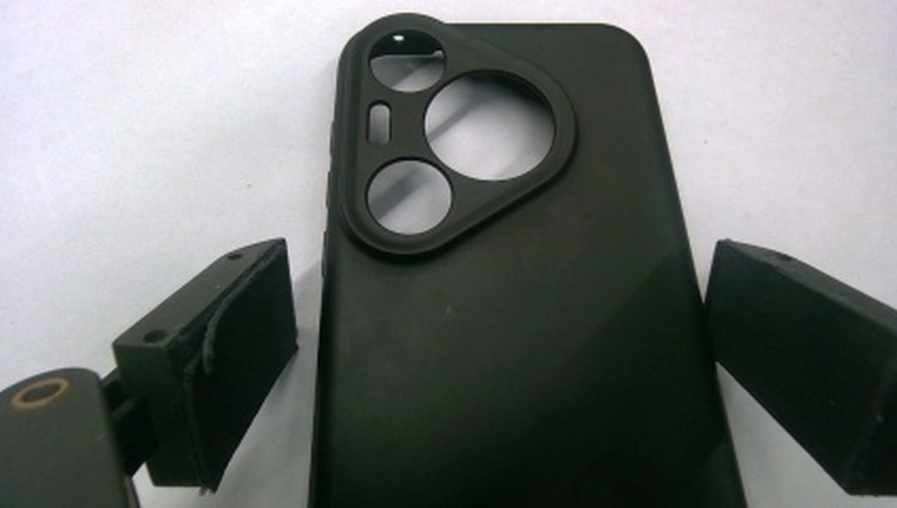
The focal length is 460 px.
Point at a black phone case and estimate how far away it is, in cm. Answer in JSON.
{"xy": [519, 392], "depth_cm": 8.1}
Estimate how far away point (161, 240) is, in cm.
10.6
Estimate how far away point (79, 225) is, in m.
0.11
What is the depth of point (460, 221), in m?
0.10
